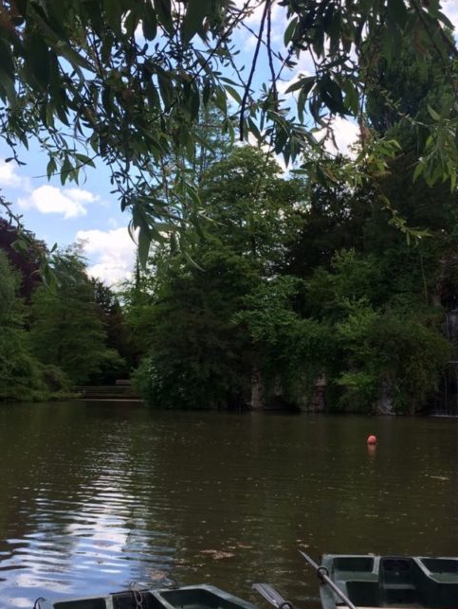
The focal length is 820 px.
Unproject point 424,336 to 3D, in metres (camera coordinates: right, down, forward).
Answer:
(8.20, 1.35, 34.22)

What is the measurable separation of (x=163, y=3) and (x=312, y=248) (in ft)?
131

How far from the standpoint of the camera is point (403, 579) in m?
6.50

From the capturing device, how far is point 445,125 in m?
3.47

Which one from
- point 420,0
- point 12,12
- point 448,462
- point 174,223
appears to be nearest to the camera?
point 12,12

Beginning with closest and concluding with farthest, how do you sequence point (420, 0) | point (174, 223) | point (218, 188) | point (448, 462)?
point (420, 0) → point (174, 223) → point (448, 462) → point (218, 188)

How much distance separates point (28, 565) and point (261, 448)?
12.3 meters

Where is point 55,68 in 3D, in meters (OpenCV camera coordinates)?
(-0.47, -0.64, 2.22)

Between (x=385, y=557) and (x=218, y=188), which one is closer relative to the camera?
(x=385, y=557)

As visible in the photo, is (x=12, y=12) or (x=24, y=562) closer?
(x=12, y=12)

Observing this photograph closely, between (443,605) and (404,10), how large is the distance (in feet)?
16.3

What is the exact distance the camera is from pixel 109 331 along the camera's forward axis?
5900 cm

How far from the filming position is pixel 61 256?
15.2 ft

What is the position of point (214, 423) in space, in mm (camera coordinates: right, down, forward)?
(-505, 4269, 29334)

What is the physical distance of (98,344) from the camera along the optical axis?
5417 cm

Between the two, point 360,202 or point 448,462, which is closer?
point 448,462

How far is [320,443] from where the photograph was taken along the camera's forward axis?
71.6 feet

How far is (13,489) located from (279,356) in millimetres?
26123

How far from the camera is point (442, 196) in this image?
36092 mm

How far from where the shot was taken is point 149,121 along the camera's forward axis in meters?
4.13

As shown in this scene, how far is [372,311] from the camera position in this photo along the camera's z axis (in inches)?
1461

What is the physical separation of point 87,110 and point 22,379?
39.8 m

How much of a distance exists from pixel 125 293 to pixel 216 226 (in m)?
40.0
